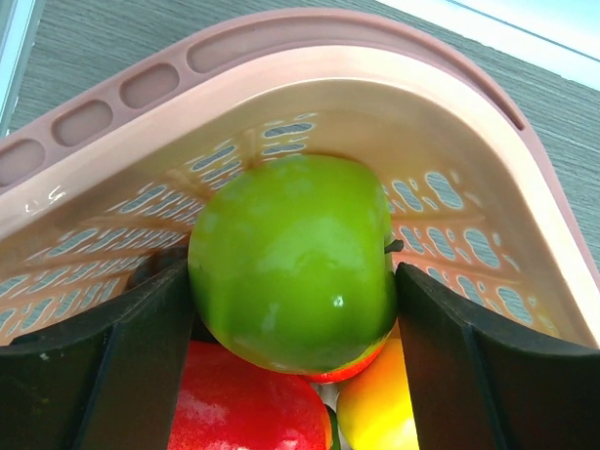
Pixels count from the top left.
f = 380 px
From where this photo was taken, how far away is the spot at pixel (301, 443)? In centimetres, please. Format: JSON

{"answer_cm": 15.2}

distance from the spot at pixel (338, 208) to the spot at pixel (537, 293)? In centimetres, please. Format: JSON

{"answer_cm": 6.2}

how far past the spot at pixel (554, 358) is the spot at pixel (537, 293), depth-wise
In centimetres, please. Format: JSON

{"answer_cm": 5.3}

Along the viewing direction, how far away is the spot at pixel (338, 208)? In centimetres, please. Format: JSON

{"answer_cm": 11.2}

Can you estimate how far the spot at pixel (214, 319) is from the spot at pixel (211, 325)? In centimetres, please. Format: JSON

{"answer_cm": 0.5}

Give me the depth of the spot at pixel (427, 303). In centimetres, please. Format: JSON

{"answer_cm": 10.8}

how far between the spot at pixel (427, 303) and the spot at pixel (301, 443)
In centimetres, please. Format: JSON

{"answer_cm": 8.6}

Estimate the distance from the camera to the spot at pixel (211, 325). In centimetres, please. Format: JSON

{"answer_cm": 12.3}

